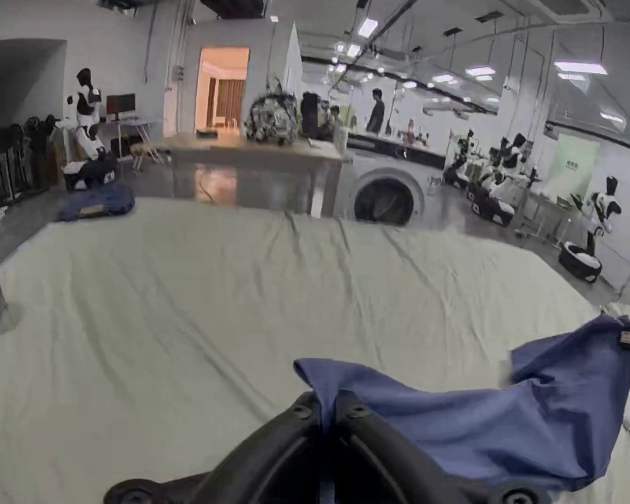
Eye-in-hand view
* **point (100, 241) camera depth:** 55cm
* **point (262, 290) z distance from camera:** 50cm
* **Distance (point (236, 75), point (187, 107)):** 133cm
